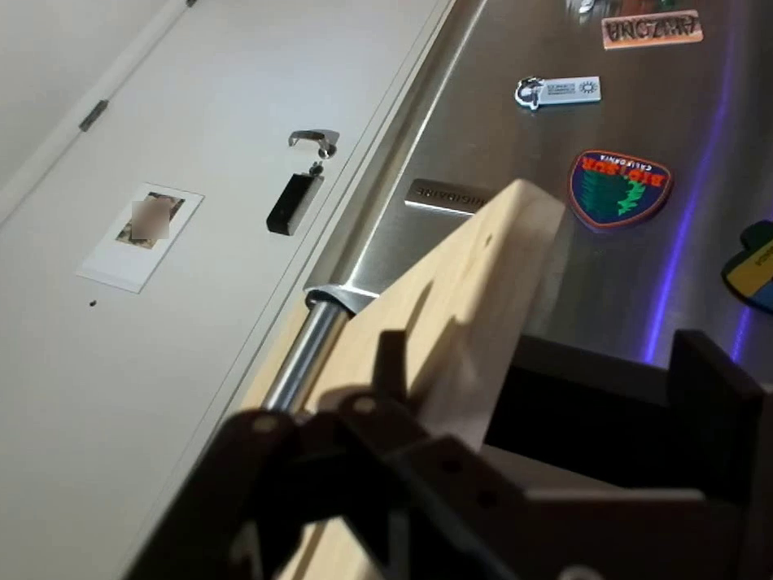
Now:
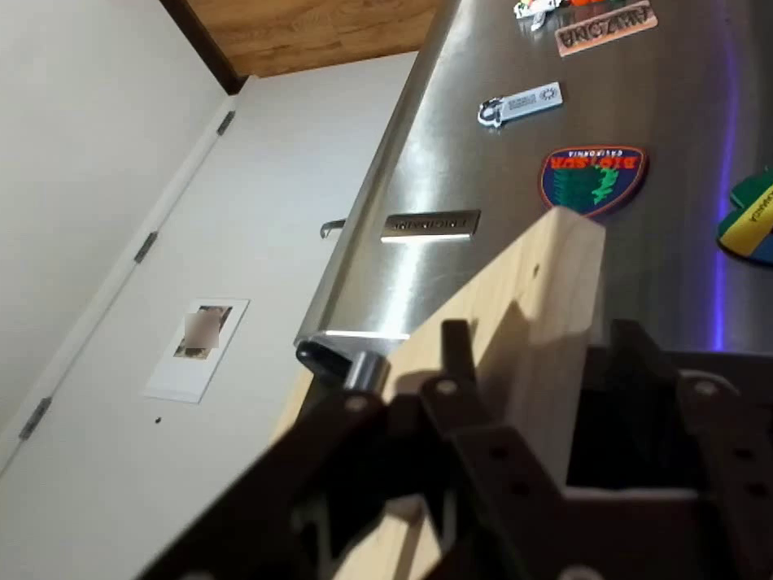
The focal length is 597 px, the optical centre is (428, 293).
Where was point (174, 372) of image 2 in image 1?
[114, 256]
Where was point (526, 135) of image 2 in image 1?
[560, 126]
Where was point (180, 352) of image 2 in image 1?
[123, 237]
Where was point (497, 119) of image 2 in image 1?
[534, 102]
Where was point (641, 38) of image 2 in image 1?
[683, 50]
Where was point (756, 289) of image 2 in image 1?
[749, 330]
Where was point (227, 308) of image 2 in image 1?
[179, 200]
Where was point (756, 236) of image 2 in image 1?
[758, 280]
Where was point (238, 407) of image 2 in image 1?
[182, 305]
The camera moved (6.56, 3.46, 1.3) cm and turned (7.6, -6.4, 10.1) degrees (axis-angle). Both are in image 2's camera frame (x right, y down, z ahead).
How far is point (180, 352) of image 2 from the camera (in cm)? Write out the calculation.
Same point in image 1: (123, 237)
Lens distortion: small
With the camera's turn undone = (123, 237) rotated by (-7.6, 6.4, -10.1) degrees = (204, 363)
Disparity in x = 204 - 180 = 24 px
Pixels from centre = 204 - 428 = -224 px
Depth = (focal length · move right - pixels from centre · move ahead) / disparity = (597 · 6.56 - (-224) · 1.3) / 24 = (3916.32 - (-291.2)) / 24 = 4207.52 / 24 = 175.3 cm
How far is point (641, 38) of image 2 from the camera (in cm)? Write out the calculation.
Same point in image 1: (683, 50)
Lens distortion: small
With the camera's turn undone = (683, 50) rotated by (-7.6, 6.4, -10.1) degrees = (710, 82)
Disparity in x = 710 - 641 = 69 px
Pixels from centre = 710 - 428 = 282 px
Depth = (focal length · move right - pixels from centre · move ahead) / disparity = (597 · 6.56 - 282 · 1.3) / 69 = (3916.32 - 366.6) / 69 = 3549.72 / 69 = 51.4 cm
